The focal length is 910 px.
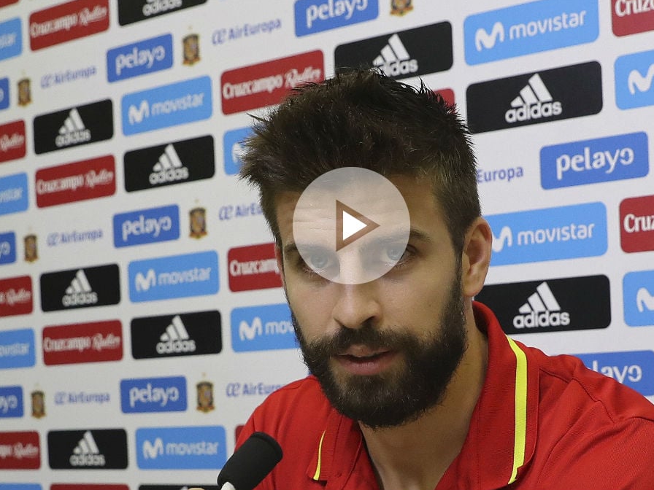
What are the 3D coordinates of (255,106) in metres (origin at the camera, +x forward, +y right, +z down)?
(2.19, -0.17, -0.33)

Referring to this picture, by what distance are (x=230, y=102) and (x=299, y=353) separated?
0.64 m

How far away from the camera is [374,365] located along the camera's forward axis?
3.51 ft

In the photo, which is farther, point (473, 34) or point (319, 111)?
point (473, 34)

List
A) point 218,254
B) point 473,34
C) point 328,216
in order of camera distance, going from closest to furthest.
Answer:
point 328,216, point 473,34, point 218,254

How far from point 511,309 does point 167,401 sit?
963 millimetres

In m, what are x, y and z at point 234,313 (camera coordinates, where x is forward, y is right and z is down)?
(2.21, -0.22, 0.16)

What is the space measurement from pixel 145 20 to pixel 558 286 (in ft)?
4.32

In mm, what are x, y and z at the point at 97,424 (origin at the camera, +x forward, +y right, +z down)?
(2472, -617, 484)

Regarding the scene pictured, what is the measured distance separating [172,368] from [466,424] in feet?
4.21

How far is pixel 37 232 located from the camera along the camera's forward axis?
2.62 meters

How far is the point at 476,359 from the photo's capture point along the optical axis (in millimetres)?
1206

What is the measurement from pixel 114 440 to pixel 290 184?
1538mm

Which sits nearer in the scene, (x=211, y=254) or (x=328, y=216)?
(x=328, y=216)

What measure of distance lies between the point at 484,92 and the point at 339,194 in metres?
0.87

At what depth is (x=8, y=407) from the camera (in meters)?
2.68

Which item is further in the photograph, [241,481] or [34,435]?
[34,435]

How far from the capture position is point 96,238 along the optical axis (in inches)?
98.0

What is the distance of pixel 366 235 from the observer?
1.07 metres

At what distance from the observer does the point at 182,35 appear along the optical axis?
2.34 m

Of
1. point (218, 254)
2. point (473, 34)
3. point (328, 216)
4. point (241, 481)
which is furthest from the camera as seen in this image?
point (218, 254)

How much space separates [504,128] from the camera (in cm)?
183

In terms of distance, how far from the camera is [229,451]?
7.30 ft
